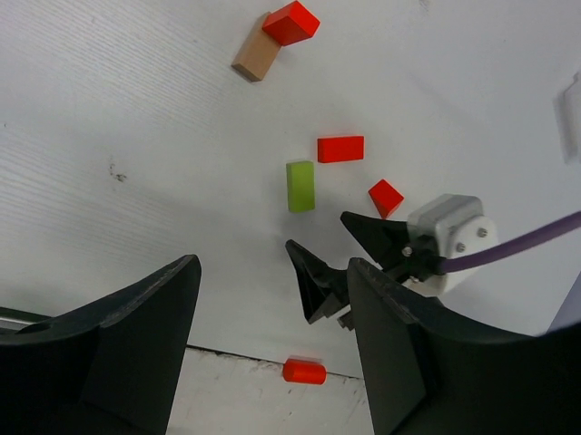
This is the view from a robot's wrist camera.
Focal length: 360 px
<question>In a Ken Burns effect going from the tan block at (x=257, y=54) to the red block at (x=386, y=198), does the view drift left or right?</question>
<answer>right</answer>
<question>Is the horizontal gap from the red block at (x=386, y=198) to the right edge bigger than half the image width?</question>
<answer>no</answer>
